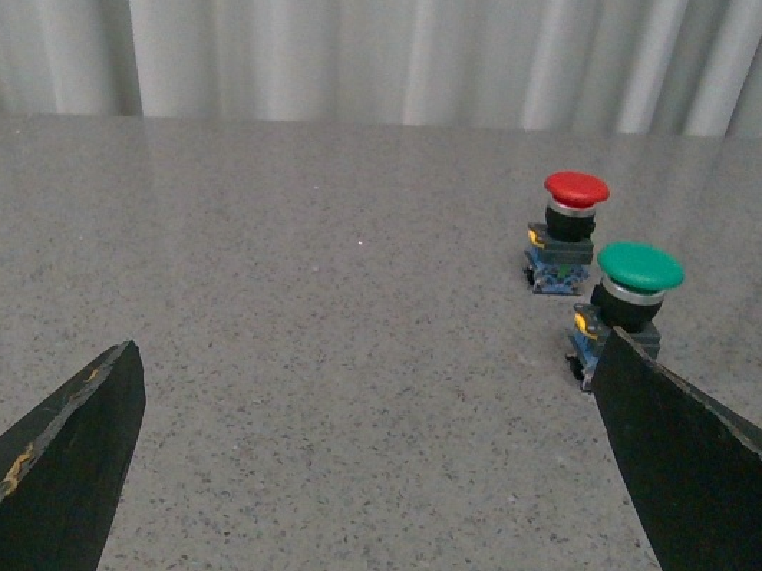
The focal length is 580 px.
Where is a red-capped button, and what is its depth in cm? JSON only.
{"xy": [574, 190], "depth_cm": 34.9}
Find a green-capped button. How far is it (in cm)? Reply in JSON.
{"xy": [639, 266], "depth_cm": 27.7}
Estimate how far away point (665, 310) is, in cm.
36.9
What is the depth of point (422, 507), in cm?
24.4
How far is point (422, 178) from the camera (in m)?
0.550
